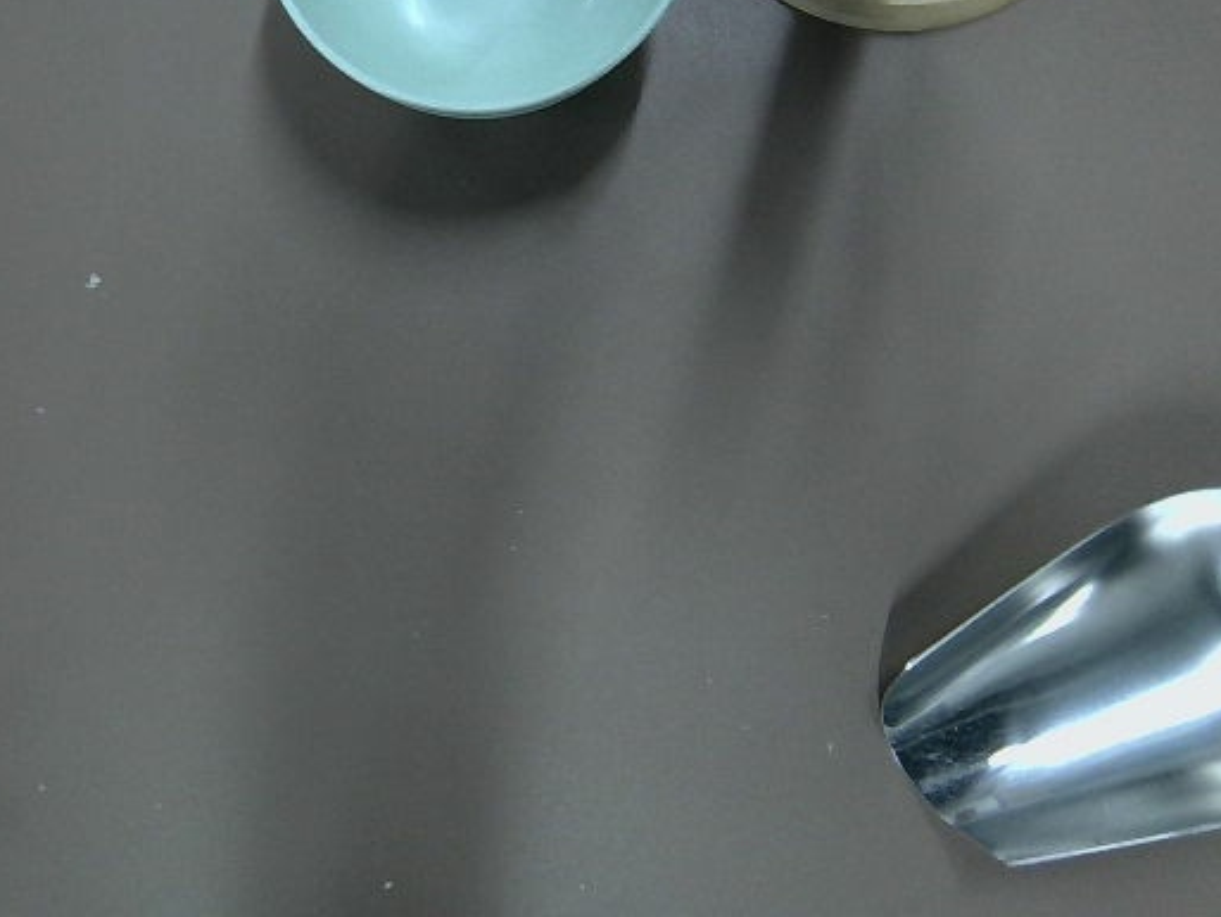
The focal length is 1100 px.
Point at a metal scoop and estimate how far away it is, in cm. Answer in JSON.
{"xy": [1060, 728], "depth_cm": 34.8}
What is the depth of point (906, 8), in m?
0.374
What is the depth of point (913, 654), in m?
0.363
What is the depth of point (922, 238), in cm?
37.4
